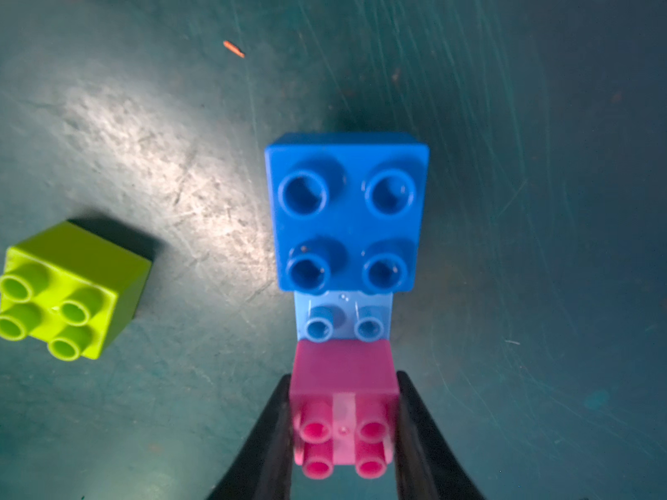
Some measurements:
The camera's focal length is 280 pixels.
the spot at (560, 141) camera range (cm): 9.0
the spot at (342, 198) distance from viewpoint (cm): 6.1
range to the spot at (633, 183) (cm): 9.5
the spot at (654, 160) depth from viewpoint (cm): 9.2
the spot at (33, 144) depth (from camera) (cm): 9.0
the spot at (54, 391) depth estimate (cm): 13.5
